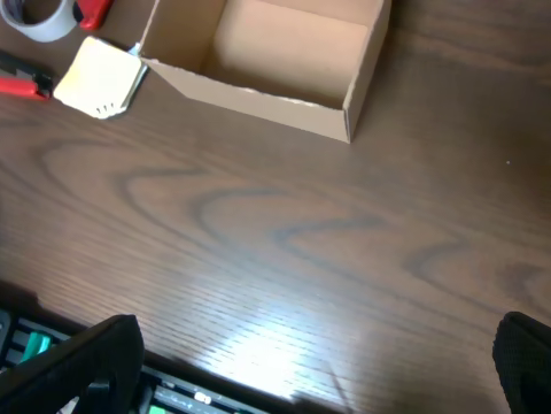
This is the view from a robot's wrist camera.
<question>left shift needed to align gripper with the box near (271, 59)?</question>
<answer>yep</answer>
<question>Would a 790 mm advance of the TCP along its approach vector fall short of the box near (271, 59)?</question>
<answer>nope</answer>
